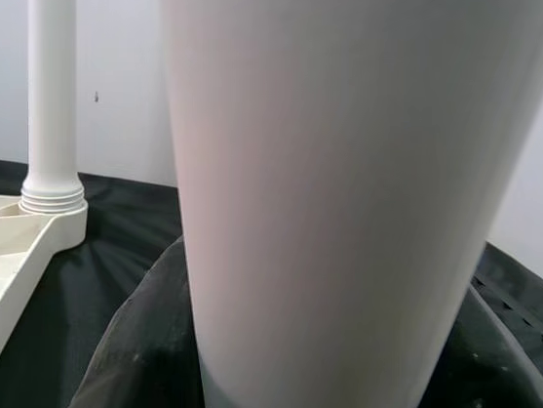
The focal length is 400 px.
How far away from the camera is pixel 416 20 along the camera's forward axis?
39 mm

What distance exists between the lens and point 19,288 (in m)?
0.307

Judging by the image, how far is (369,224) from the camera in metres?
0.049

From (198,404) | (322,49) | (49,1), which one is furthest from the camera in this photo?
(49,1)

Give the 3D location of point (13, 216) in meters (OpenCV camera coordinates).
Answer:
(-0.239, 0.011, 0.353)

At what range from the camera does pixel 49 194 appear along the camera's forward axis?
37.3cm

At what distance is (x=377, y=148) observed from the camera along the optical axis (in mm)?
45

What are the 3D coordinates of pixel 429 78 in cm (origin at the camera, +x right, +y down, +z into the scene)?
(1.7, -1.3, 4.2)

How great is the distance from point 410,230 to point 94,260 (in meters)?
0.438

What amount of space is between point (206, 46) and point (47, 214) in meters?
0.387

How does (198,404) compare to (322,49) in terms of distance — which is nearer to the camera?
(322,49)

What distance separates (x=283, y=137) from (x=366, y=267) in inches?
0.80

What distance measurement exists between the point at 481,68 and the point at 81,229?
434 mm

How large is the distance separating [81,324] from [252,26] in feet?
1.113

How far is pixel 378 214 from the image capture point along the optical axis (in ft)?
0.158

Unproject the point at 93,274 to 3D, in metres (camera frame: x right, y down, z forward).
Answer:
(-0.185, 0.073, 0.400)

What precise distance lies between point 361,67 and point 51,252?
1.366 feet

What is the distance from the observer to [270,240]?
5.3 centimetres

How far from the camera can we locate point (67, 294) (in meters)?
0.362

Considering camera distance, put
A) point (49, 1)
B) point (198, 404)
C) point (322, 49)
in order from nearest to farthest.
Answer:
point (322, 49), point (198, 404), point (49, 1)

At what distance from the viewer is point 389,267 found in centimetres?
5.2

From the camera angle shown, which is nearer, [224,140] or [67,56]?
[224,140]

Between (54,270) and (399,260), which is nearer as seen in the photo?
(399,260)
